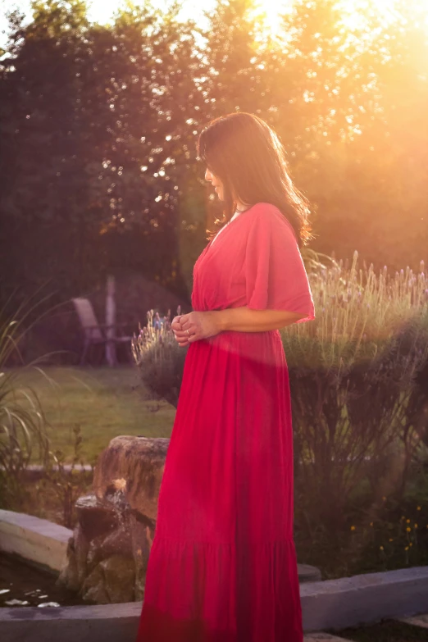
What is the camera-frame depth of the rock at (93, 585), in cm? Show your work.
Edge pixels: (98, 563), (107, 603)
Actual size across the line of sight ≈ 20.5 cm
Size in pixels = √((107 − 98)² + (603 − 563)²) = 41 px
Focal length ≈ 940 px
Distance from the camera = focal length × actual size ÷ size in pixels = 940 × 20.5 ÷ 41 = 470.0 cm
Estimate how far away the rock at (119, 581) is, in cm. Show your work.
Edge pixels: (117, 554), (117, 603)
Actual size across the line of sight ≈ 24.5 cm
Size in pixels = 603 − 554 = 49 px
Distance from the camera = focal length × actual size ÷ size in pixels = 940 × 24.5 ÷ 49 = 470.0 cm
